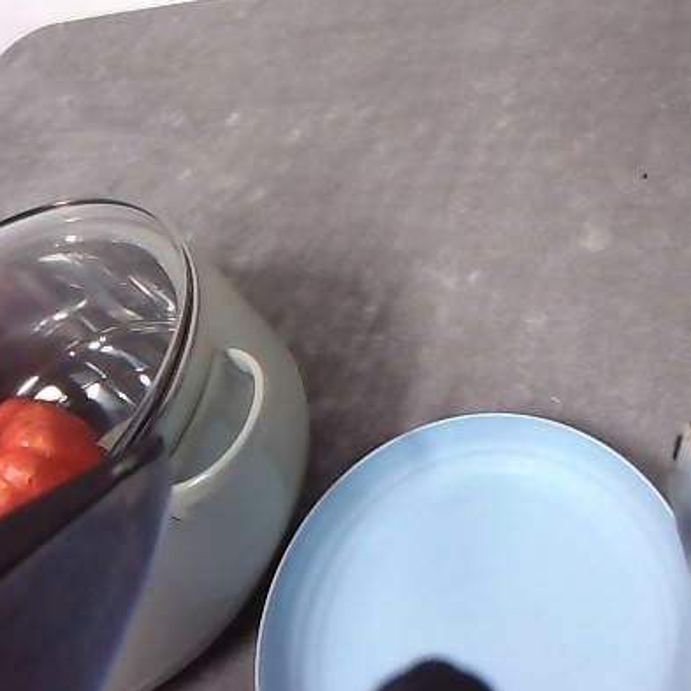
Would it be wrong to say the lid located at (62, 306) is in the left half of the picture?
1) no
2) yes
Answer:
1
Suppose a check flags an error unless the lid sits left of the gripper from the camera's view. Would the check pass?
1) yes
2) no
Answer:
1
In a horizontally flipped, selfie-style version of this photo, is the blue plate located at (496, 547) on the right or left?
1) right
2) left
Answer:
2
Does the right half of the photo contain less or more of the blue plate located at (496, 547) than the left half?
1) less
2) more
Answer:
2
